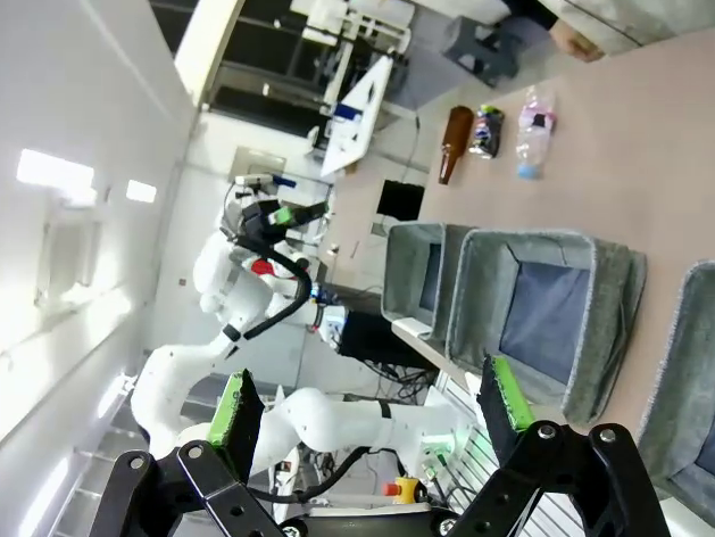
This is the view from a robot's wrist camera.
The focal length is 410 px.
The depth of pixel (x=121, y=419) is 3.83 meters.
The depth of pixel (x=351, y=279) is 2.28 meters.
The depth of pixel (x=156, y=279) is 5.76 meters.
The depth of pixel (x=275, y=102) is 6.18 meters.
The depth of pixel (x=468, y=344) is 0.67 meters.
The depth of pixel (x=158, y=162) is 4.53 meters.
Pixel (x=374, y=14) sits 4.84 meters from the camera.
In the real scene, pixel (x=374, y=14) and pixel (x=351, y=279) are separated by 4.30 meters, point to point.
